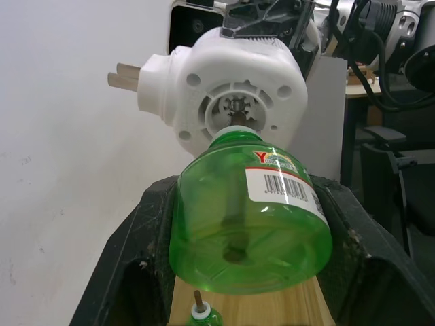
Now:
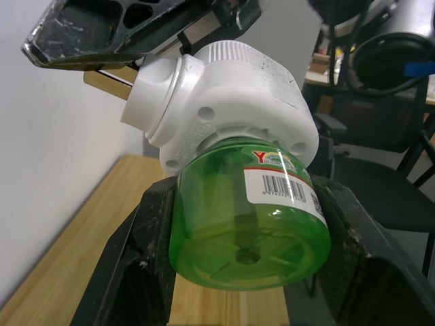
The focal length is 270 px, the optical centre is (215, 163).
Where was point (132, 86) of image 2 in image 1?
moved
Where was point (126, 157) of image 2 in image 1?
hidden
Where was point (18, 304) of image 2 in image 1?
out of view
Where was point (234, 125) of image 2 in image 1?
moved
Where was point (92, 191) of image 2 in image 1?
hidden
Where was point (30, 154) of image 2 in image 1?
hidden
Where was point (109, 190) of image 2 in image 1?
hidden
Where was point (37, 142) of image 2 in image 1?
[117, 222]
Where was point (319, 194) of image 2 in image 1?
on the gripper
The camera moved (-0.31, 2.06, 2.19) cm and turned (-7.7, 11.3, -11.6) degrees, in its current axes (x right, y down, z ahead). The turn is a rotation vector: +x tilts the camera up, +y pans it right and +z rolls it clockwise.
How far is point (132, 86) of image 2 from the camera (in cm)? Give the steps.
Match in image 1: it moved, so can't triangulate
Estimated depth ≈ 8.7 cm
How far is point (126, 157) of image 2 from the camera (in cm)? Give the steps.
Match in image 1: hidden, so can't triangulate
Estimated depth ≈ 56.4 cm
